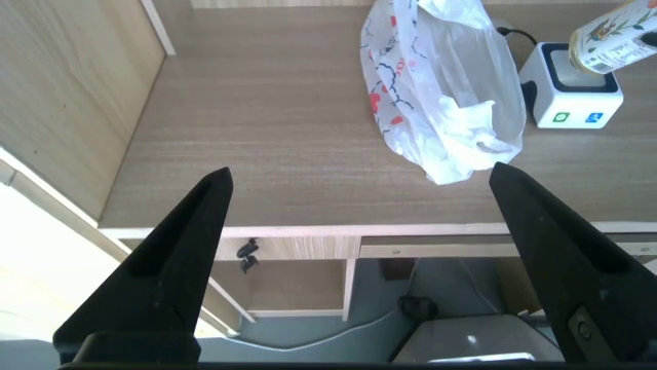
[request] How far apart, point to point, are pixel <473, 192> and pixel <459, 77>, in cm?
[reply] 21.0 cm
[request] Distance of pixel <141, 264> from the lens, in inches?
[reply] 3.3 in
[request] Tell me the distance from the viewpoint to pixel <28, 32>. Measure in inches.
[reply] 12.4 in
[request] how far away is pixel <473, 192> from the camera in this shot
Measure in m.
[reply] 0.430 m
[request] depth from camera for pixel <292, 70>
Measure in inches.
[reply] 22.0 in
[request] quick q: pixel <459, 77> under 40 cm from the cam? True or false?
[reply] false
